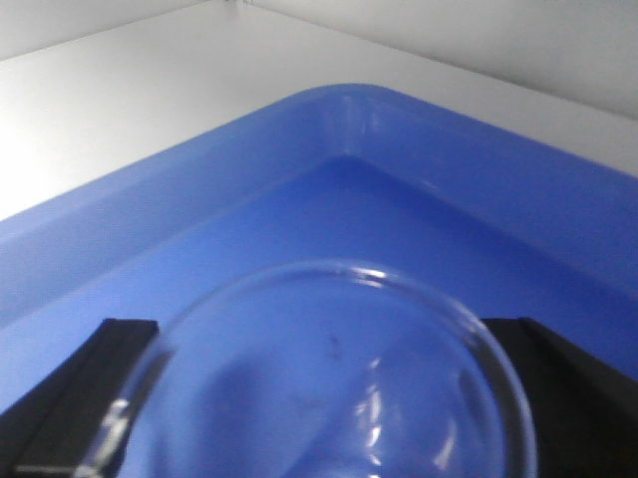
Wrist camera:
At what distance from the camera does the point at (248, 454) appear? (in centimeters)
14.4 cm or so.
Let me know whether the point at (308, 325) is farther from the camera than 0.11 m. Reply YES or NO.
YES
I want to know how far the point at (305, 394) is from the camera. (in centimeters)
It's about 15.6 cm away.
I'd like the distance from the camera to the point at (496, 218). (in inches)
Looks like 8.5 in.
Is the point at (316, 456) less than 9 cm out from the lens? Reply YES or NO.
NO
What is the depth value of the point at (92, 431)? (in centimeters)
About 7.4 cm from the camera.
